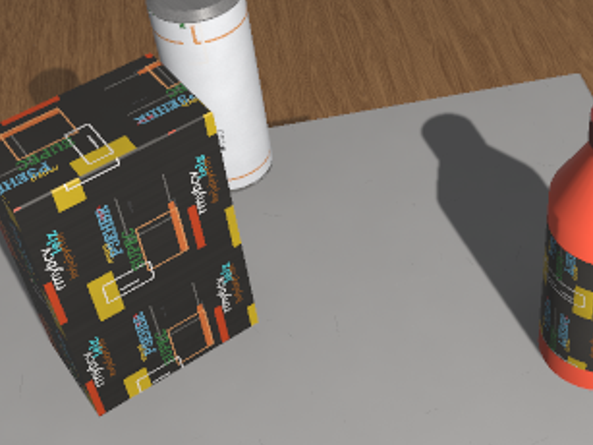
When the can at (215, 60) and the box at (120, 227) are compared by distance to the camera, the closer is the box.
The can at (215, 60) and the box at (120, 227) are 0.135 m apart.
distance from pixel (564, 118) to pixel (572, 349) is roughly 0.204 m
In camera coordinates, pixel (250, 215) has a depth of 0.639 m.
Of pixel (572, 349) and pixel (564, 118), the lower depth value goes to pixel (572, 349).
Comparing pixel (14, 4) with pixel (590, 219), the nearer to the camera is pixel (590, 219).
